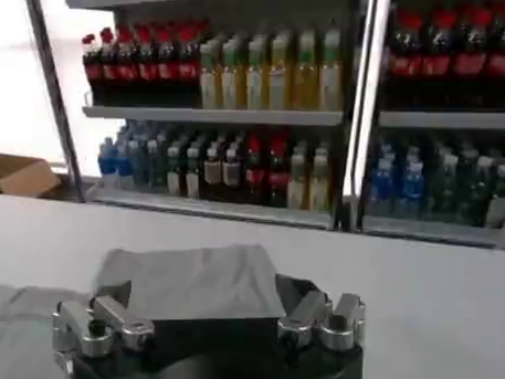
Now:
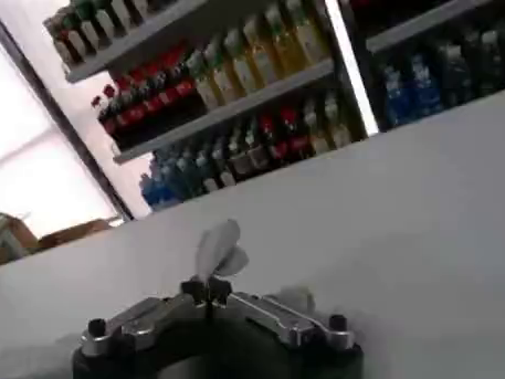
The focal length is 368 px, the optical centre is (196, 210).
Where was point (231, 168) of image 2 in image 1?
[201, 173]
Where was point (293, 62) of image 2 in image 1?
[305, 98]
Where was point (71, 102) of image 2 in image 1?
[60, 28]
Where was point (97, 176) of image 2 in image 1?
[57, 111]
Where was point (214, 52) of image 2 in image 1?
[233, 50]
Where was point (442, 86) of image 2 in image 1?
[427, 187]
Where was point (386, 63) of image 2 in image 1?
[384, 139]
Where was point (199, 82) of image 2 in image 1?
[205, 72]
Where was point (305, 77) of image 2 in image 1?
[310, 119]
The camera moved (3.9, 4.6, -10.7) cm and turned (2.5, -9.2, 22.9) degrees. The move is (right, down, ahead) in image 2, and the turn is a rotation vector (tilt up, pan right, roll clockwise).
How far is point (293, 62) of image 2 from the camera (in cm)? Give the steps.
In image 1: (305, 98)
Lens distortion: small
Without the rotation = (305, 98) rotated by (-2.5, 9.2, -22.9) degrees = (317, 63)
Disparity in x = 317 − 293 = 24 px
Pixels from centre = 317 − 196 = 121 px
Depth = (focal length × move right − pixels from centre × move ahead) ÷ disparity = (368 × 3.9 − 121 × (-10.7)) ÷ 24 = (1435.2 − (-1294.7)) ÷ 24 = 2729.9 ÷ 24 = 113.7 cm
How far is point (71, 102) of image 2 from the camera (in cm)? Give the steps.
In image 1: (60, 28)
Lens distortion: small
Without the rotation = (60, 28) rotated by (-2.5, 9.2, -22.9) degrees = (73, 107)
Disparity in y = 107 − 102 = 5 px, too small to triangulate
Estimated depth ≈ 216.3 cm
